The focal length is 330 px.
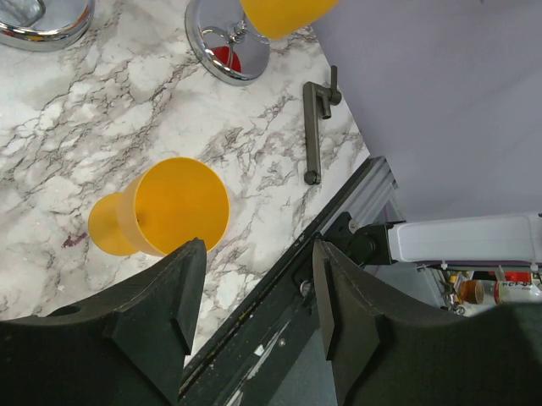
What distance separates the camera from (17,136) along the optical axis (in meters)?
0.332

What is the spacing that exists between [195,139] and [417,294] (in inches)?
26.62

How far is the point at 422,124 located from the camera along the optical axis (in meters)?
0.684

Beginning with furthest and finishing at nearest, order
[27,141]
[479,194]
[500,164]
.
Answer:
[479,194]
[500,164]
[27,141]

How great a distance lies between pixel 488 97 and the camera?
0.582 meters

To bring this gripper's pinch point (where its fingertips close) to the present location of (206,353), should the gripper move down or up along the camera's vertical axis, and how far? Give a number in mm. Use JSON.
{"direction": "down", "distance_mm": 180}

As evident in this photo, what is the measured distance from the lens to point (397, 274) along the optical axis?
77.5cm

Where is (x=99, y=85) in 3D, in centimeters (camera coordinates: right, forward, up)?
(-20.6, 38.8, 14.3)

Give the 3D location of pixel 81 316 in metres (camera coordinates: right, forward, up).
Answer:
(-0.039, 0.066, -0.022)

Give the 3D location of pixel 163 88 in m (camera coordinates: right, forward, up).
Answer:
(-0.148, 0.442, 0.159)

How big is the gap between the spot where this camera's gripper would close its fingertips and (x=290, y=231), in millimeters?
424

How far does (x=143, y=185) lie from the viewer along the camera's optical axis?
29.7 centimetres

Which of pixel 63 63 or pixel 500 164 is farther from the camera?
pixel 500 164

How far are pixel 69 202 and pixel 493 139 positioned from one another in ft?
2.281

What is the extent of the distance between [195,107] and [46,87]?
179 mm

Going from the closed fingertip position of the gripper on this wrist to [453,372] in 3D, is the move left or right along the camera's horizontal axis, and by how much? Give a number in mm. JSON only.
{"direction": "right", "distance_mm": 31}

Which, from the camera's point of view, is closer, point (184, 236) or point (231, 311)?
point (184, 236)

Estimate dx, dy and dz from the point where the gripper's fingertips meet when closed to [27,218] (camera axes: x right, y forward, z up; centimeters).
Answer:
(-24.1, 18.1, 0.7)

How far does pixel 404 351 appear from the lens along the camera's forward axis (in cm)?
5.1

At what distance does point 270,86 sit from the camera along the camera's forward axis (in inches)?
22.66

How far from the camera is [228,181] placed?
0.496 meters

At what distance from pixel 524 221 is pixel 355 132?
42.0 centimetres

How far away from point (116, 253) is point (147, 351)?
0.332m

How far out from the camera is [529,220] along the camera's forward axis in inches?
14.43

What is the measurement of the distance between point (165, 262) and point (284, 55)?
0.581 meters

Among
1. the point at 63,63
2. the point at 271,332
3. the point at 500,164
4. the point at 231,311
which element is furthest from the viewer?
the point at 500,164

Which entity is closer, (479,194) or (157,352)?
(157,352)
